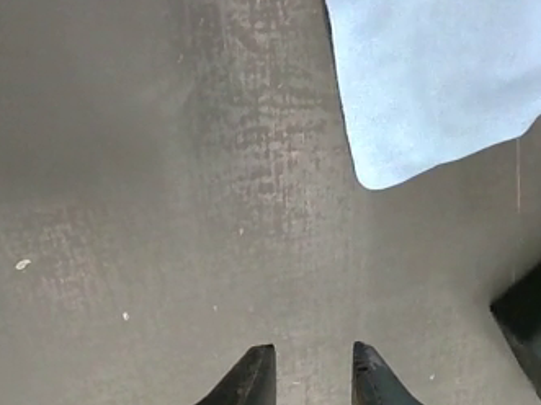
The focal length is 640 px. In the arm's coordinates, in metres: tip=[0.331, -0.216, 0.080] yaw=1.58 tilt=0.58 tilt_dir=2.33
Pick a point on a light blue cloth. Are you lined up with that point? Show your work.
Light blue cloth: pixel (489, 8)
Going straight down, the gripper lands at: (224, 254)
Offset right in the image ≈ 0.090 m
Offset up in the image ≈ 0.068 m
Image right, in the arm's axes = (cos(yaw), sin(yaw)) = (cos(1.58), sin(1.58)) = (-0.009, 1.000)
Image up, in the arm's axes = (-sin(yaw), cos(yaw)) = (-1.000, -0.009)
Move = offset right * image right + offset up * image up = 0.090 * (-0.009, 1.000) + 0.068 * (-1.000, -0.009) = (-0.069, 0.089) m
Goal = tip + move = (0.331, -0.216) + (-0.069, 0.089) = (0.262, -0.127) m
Distance to move = sqrt((-0.069)^2 + 0.089^2) = 0.113 m
Lined up (within 0.02 m)? 0.113 >= 0.02, so no
